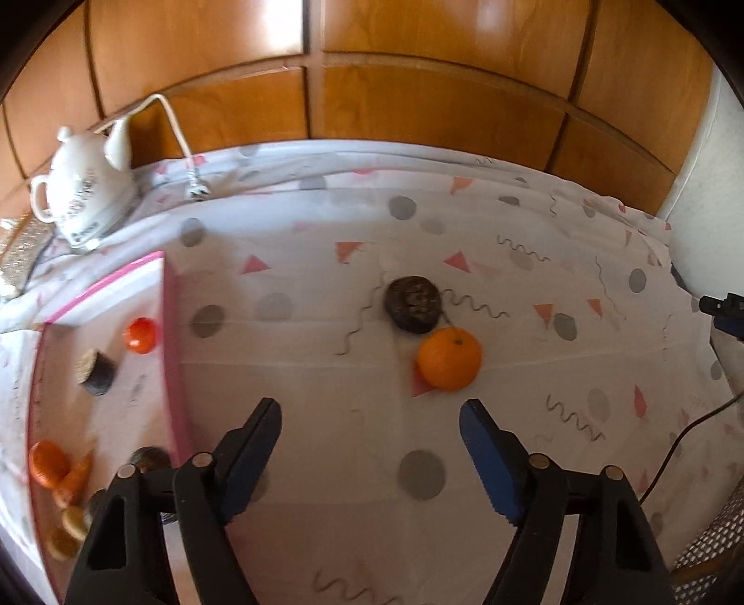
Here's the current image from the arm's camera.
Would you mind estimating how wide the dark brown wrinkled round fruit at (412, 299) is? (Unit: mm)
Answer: About 41 mm, judging by the image.
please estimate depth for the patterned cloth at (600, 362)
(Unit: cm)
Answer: Its depth is about 20 cm.
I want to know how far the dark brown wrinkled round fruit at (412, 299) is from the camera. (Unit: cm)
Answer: Estimated at 20 cm.
